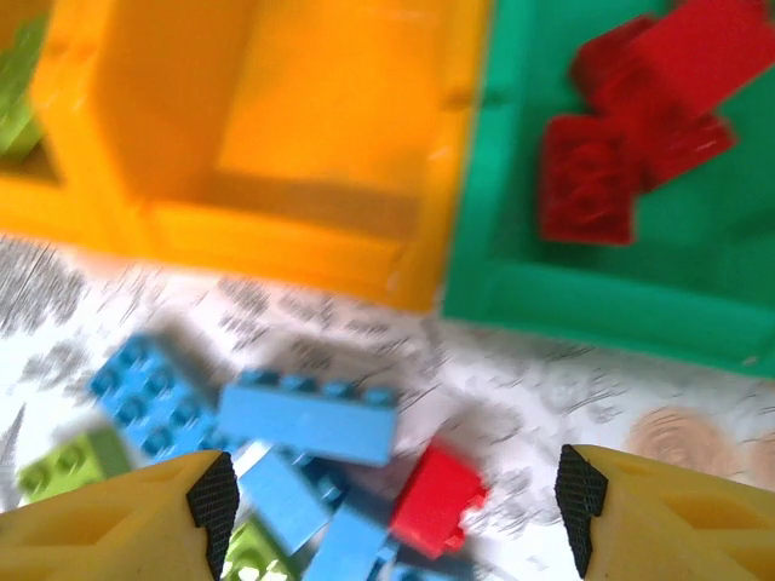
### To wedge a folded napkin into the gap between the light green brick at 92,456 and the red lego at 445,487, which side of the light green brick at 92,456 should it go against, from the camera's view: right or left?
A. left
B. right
B

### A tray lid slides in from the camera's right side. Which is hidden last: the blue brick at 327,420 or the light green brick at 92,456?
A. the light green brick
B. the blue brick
A

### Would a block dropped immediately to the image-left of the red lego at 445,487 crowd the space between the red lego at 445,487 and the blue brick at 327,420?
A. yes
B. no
A

